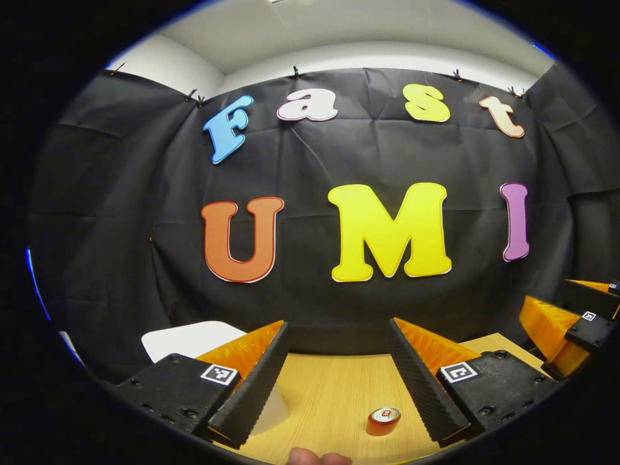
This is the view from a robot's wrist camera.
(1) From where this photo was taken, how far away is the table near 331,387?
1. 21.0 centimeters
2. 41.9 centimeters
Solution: 2.
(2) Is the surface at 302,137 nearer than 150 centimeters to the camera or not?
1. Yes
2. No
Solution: 1.
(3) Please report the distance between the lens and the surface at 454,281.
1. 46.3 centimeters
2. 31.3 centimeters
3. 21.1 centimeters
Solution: 1.
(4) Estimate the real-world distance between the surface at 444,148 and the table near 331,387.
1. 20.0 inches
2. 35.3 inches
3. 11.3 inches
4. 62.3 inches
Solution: 2.
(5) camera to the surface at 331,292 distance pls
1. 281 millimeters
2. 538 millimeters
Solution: 2.
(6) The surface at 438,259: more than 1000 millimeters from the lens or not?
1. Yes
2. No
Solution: 2.
